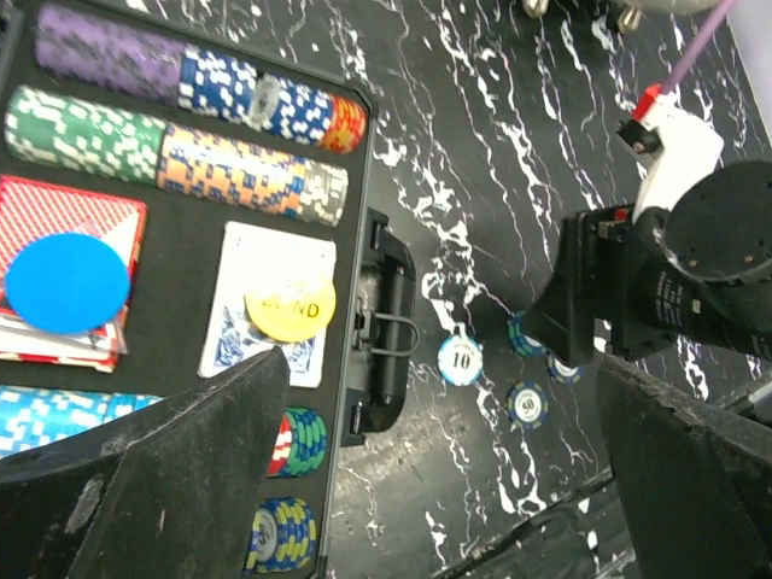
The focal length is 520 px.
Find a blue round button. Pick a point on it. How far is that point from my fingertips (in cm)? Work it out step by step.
Where the fingertips would meet: at (437, 356), depth: about 14.9 cm
Blue round button: at (65, 282), depth: about 24.8 cm
Ahead = object depth - fingertip depth = 24.8 - 14.9 = 9.9 cm
Right of the fingertips: about -18.0 cm
Down from the fingertips: about -2.3 cm
Straight-line distance = sqrt(ahead^2 + right^2 + down^2) = sqrt(9.9^2 + (-18.0)^2 + (-2.3)^2) = 20.7 cm
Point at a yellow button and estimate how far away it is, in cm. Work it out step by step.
Position in the image: (293, 313)
Opposite edges: (254, 322), (334, 304)
Size in pixels = sqrt((334 - 254)^2 + (322 - 304)^2) = 82 px
Actual size: about 4.5 cm
Depth = focal length * actual size / size in pixels = 520 * 4.5 / 82 = 28.5 cm
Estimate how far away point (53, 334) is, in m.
0.25
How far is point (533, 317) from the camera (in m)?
0.38
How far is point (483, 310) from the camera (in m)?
0.44
